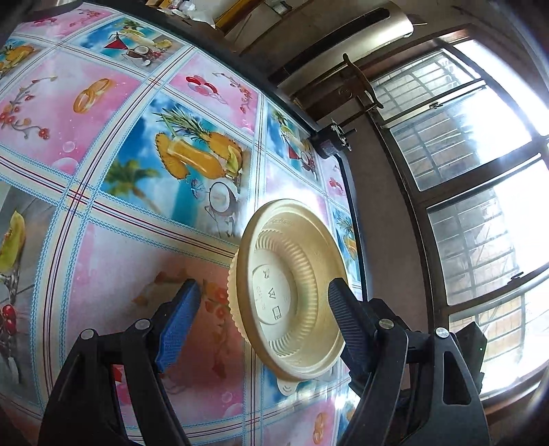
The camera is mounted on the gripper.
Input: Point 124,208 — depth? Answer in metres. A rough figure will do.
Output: approximately 0.11 metres
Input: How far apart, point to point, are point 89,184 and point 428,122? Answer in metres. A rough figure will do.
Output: approximately 1.73 metres
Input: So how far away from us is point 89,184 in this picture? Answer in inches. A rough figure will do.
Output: approximately 4 inches
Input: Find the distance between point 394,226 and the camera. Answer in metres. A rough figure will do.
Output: approximately 0.92 metres
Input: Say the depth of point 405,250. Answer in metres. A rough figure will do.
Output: approximately 0.85 metres
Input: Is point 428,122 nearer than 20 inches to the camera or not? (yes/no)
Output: no
